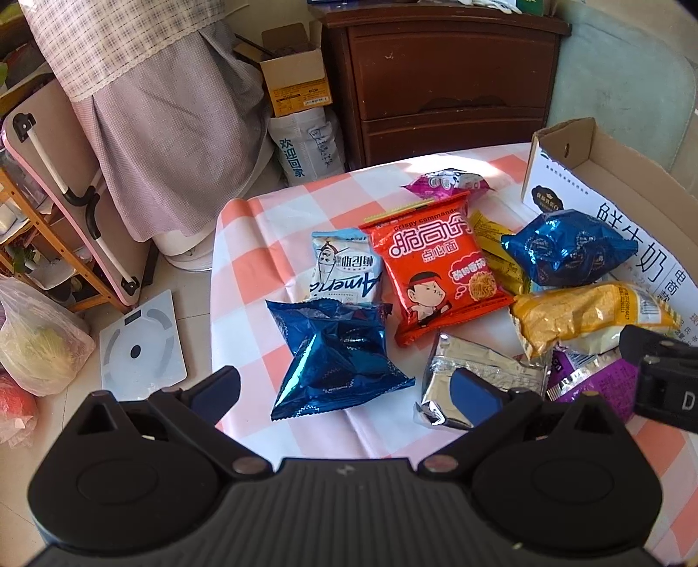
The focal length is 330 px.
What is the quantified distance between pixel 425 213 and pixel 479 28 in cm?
46.0

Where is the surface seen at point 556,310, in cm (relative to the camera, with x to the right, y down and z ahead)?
(13.4, 1.1, 17.5)

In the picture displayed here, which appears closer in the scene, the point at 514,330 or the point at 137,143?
the point at 514,330

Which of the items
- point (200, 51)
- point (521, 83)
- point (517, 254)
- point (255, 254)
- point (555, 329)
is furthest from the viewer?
point (521, 83)

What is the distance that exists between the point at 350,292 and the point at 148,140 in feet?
1.632

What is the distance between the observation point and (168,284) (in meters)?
0.753

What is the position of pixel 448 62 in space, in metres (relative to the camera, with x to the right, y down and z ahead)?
(0.184, -0.411, 0.450)

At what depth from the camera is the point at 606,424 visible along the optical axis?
0.204 ft

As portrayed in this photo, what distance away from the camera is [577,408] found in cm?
7.1

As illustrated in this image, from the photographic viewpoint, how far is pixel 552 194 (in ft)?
0.872

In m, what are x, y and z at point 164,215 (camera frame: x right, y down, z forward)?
(-0.377, -0.162, 0.590)

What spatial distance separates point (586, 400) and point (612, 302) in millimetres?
135

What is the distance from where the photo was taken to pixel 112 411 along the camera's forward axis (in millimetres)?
68

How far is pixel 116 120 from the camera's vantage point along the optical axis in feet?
1.328

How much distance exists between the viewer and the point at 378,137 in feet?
1.871

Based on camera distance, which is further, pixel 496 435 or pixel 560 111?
pixel 560 111

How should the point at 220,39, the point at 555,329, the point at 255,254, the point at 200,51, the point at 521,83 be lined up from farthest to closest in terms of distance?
the point at 521,83
the point at 220,39
the point at 200,51
the point at 255,254
the point at 555,329

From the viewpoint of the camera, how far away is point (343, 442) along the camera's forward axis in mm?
207

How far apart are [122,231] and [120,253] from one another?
57mm

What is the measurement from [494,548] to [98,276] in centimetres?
85.8

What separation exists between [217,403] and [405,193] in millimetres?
296

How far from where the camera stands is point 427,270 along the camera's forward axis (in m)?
0.232

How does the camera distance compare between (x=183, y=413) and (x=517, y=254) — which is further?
(x=517, y=254)
